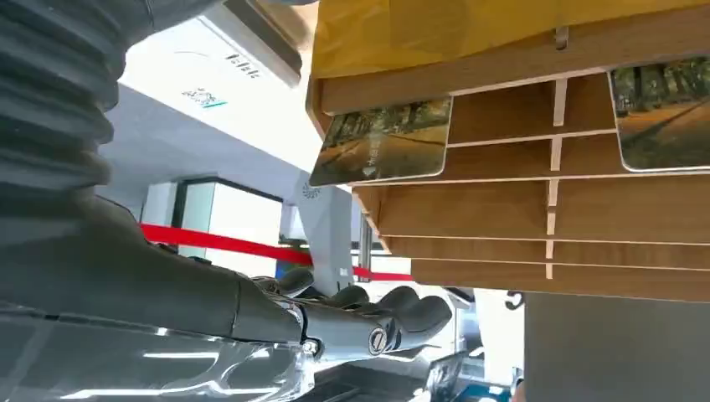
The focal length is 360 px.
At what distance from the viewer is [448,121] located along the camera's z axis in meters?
0.13

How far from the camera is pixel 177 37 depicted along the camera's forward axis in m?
0.18

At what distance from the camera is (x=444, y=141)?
0.13 meters

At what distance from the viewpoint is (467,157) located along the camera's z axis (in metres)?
0.18

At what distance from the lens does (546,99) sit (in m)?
0.15

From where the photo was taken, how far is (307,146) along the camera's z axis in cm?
32.9
